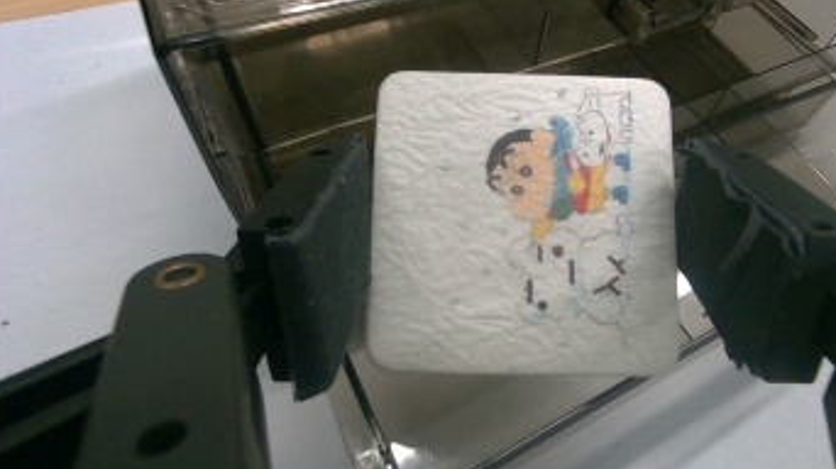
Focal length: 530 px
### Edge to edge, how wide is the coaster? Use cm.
5.1 cm.

